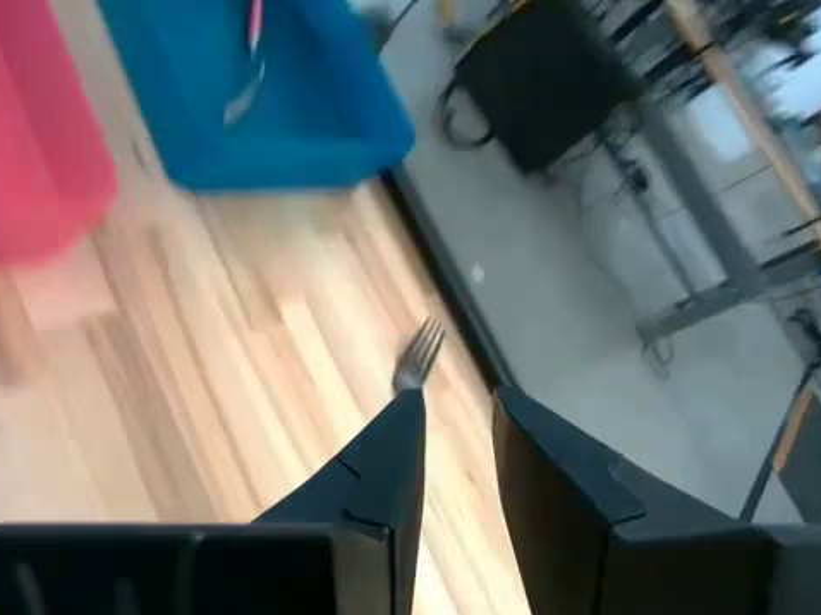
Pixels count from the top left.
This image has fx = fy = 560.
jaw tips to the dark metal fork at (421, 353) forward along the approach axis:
0.298 m
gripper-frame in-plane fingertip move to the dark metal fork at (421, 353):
left by 0.003 m / down by 0.126 m
